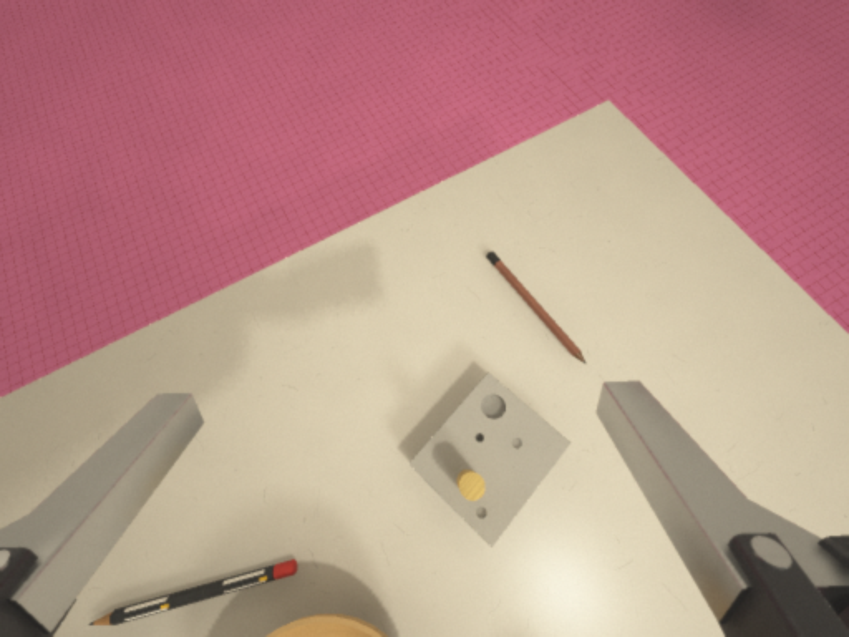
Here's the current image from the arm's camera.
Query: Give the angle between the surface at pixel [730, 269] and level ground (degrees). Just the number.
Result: 0
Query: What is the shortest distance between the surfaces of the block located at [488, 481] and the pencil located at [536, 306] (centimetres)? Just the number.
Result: 6.1
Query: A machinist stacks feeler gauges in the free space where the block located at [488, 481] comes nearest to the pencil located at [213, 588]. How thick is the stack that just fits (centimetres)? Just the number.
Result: 10.5
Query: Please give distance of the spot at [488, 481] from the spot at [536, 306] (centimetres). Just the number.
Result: 14.9
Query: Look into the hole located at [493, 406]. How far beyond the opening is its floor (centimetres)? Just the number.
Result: 0.7
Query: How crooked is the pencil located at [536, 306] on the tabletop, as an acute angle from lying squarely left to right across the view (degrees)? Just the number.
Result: 55
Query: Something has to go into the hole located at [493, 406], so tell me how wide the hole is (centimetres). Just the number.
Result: 1.9
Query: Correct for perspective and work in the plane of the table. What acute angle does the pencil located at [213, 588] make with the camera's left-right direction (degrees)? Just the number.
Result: 14
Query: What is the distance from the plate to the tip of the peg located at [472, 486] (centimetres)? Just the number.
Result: 3.7
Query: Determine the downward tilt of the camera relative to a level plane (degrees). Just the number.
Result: 70
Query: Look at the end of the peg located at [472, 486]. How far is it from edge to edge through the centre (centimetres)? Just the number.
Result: 1.6
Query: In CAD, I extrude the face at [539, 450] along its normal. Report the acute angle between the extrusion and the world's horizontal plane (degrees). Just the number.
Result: 90
